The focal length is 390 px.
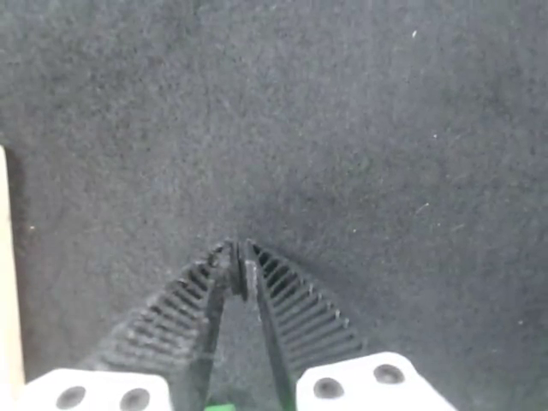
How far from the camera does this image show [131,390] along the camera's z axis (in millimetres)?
72

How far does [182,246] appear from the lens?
0.412ft

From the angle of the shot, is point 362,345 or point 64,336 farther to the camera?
point 64,336

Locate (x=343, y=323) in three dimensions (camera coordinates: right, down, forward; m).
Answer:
(0.017, 0.028, 0.088)

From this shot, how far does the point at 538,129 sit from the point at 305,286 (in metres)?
0.088

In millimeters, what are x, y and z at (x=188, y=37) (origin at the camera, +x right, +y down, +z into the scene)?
(-24, -49, 117)

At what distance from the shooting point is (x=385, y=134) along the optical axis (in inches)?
4.73

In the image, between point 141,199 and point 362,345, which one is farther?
point 141,199

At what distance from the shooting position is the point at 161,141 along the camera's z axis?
0.121 meters

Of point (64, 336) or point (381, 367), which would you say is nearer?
point (381, 367)

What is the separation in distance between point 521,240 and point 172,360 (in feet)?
0.366

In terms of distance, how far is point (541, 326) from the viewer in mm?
128

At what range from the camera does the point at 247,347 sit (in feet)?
0.428

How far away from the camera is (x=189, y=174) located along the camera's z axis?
12.2 cm

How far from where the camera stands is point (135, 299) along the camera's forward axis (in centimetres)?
12.8

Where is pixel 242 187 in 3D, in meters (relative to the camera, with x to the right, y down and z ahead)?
(-0.008, -0.004, 0.123)

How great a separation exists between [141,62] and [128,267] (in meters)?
0.065

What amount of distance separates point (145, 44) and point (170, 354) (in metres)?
0.088

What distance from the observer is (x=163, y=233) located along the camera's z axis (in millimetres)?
125

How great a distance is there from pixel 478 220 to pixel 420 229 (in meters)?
0.018

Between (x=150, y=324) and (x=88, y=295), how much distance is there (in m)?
0.051
